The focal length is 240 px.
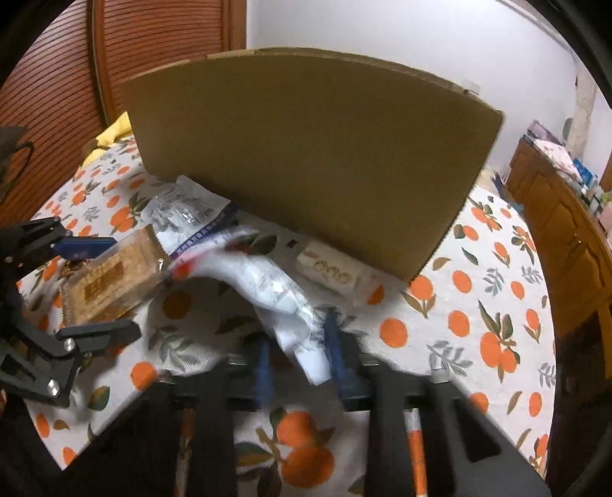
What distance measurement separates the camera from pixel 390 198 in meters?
0.111

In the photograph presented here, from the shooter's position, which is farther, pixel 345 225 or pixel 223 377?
pixel 345 225

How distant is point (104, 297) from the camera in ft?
0.352

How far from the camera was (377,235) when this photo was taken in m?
0.134

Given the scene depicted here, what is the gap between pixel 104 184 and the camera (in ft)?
0.721

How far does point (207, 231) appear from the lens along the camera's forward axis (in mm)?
148

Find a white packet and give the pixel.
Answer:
[275, 291]

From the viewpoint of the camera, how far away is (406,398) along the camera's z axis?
61 millimetres

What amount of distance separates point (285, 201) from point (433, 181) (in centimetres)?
9.3

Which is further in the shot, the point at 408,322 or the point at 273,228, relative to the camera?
the point at 273,228

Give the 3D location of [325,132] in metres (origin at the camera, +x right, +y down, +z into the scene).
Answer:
(0.012, -0.058, 0.102)

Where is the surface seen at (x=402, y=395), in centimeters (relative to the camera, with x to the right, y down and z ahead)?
(3.3, 4.5, 6.0)

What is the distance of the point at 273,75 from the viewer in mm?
89

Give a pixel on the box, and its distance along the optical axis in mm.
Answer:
[306, 161], 121 mm

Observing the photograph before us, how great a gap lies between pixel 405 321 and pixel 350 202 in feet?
0.261

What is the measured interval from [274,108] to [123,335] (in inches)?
5.96

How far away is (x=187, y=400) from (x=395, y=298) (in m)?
0.129

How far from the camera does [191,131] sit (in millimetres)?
143

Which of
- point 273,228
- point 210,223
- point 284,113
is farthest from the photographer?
point 273,228
